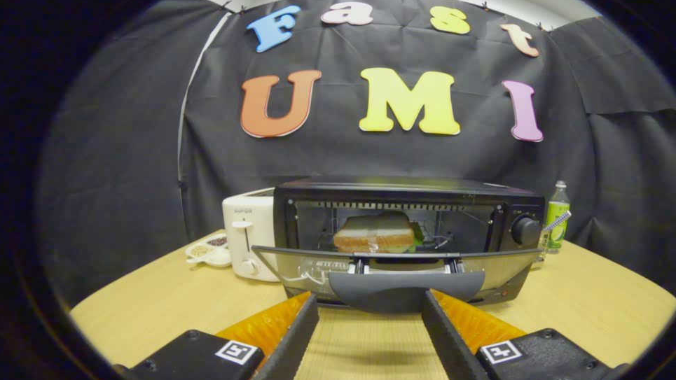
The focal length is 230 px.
<question>Quick one: depth of the dark curved handle seen at (406,288), in cm?</question>
<answer>approximately 13.5 cm</answer>
<question>How far does the small white dish seen at (210,251) lie from the point of view of this shot, in cm?</question>
<answer>approximately 45.1 cm</answer>
<question>Which is further off, the white toaster seen at (247,239) or the round knob seen at (525,230)?</question>
<answer>the white toaster</answer>
<question>distance camera the point at (256,290)
[cm]</question>
<answer>approximately 33.0 cm</answer>
<question>Camera distance of the point at (477,209), in cm?</question>
<answer>approximately 21.6 cm</answer>
<question>In this picture, how far from the camera is the point at (454,342), in cm?</question>
<answer>approximately 6.9 cm</answer>
<question>Is the point at (380,47) more remote from the camera than the point at (547,270)? (yes/no)</question>
<answer>yes</answer>
